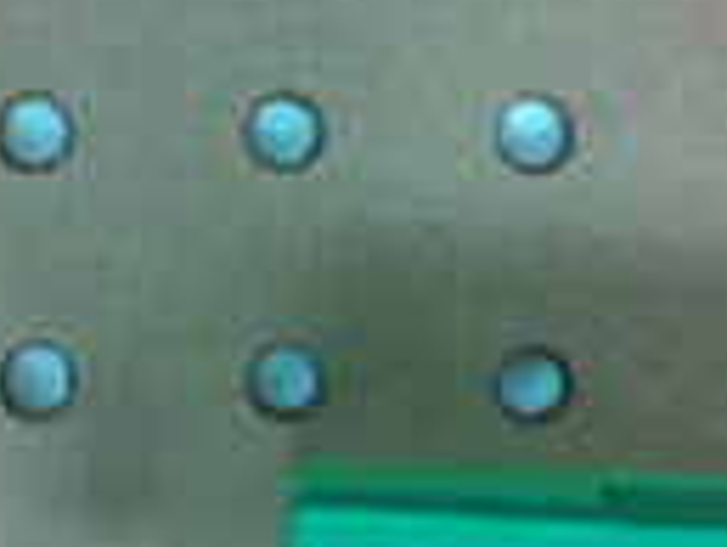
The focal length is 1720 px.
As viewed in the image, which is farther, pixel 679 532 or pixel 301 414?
pixel 301 414

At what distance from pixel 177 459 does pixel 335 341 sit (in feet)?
0.06

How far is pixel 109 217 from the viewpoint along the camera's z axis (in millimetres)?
167

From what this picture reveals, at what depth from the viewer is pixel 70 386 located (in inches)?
6.64

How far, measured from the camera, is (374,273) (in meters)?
0.17

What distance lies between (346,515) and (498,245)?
3.9cm

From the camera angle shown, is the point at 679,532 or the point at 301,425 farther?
the point at 301,425

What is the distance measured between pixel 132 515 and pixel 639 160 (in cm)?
6.0

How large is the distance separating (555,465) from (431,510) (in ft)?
0.10

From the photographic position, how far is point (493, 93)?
0.17 metres

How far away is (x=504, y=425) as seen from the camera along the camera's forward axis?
0.17 meters

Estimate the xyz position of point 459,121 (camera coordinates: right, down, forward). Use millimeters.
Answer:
(9, -15, 168)

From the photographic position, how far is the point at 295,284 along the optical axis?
0.17 metres

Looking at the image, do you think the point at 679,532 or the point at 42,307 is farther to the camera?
the point at 42,307

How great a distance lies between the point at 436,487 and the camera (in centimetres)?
15.3

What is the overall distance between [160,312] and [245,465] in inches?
0.67

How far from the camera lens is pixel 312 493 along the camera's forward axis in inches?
5.86

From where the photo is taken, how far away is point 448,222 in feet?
0.55

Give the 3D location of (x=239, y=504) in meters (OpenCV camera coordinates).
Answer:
(-0.012, 0.023, 0.169)

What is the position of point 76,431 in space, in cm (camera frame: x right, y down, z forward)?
(-2.8, 1.5, 16.8)
